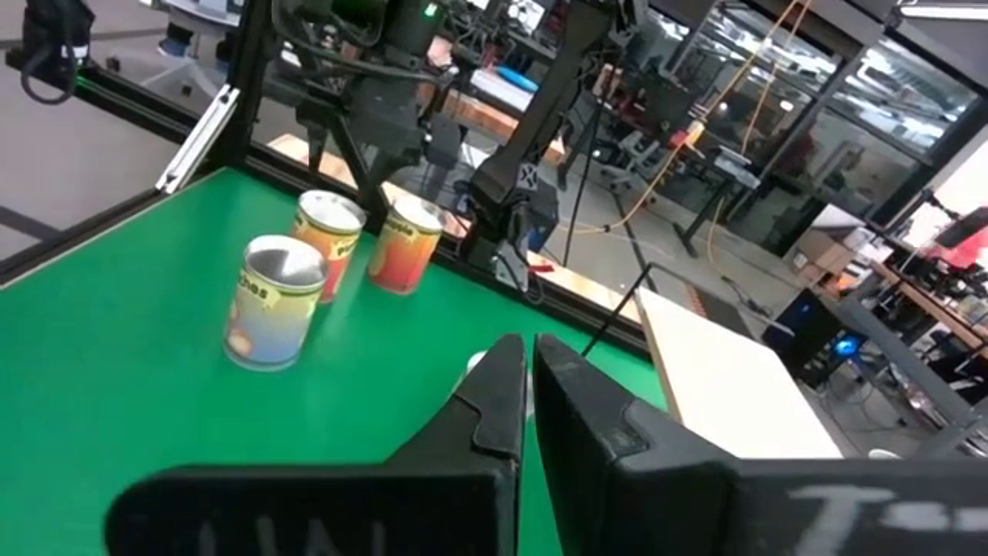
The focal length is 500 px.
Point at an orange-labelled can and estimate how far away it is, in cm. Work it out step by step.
Position in the image: (417, 221)
Edge pixels: (386, 289), (424, 203)
Apparent size = √((424 - 386)² + (289 - 203)²) = 94 px
True size ≈ 11.7 cm
Distance = focal length × true size / apparent size = 500 × 11.7 / 94 = 62.2 cm
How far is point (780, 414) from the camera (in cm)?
48.9
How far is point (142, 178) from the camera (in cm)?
58.4
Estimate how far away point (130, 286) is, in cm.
45.0
